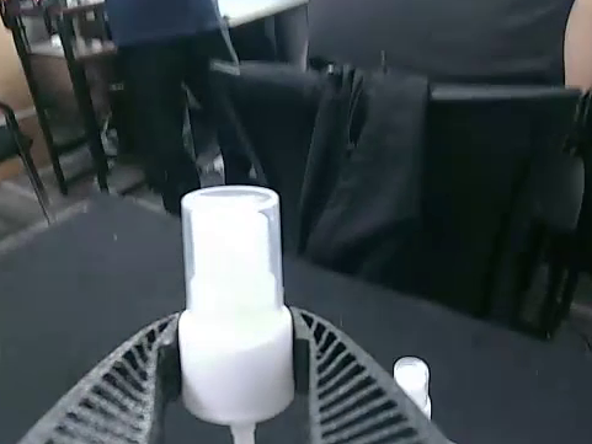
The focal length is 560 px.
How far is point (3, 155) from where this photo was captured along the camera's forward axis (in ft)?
4.631

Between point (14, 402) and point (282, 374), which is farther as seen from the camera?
point (14, 402)

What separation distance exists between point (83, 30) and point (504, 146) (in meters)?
1.449

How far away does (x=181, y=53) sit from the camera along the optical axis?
1.287 m

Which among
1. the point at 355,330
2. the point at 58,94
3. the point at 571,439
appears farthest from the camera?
the point at 58,94

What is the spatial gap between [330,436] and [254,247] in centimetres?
3.9

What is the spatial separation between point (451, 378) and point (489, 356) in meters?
0.041

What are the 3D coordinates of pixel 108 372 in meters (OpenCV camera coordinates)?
(-0.035, 0.028, 0.102)

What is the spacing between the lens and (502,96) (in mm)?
587

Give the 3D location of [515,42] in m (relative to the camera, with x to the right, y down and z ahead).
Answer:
(0.239, -0.196, 0.626)

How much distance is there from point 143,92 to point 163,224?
72.1 cm

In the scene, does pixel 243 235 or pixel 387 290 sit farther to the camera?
pixel 387 290

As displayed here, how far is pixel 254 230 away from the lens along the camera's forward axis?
0.111 meters

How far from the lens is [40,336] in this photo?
1.707 feet

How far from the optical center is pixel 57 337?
1.702 feet

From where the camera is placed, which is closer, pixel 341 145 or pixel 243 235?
pixel 243 235

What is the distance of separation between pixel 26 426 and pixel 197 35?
3.421 feet

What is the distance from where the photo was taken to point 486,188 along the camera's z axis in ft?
2.141

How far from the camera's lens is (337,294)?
537 mm

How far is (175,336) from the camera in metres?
0.118

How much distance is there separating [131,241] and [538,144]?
466 millimetres

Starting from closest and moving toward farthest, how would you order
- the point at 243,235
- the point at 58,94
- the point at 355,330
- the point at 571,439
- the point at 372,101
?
the point at 243,235 → the point at 571,439 → the point at 355,330 → the point at 372,101 → the point at 58,94

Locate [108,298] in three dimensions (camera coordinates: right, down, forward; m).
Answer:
(-0.191, 0.078, 0.561)
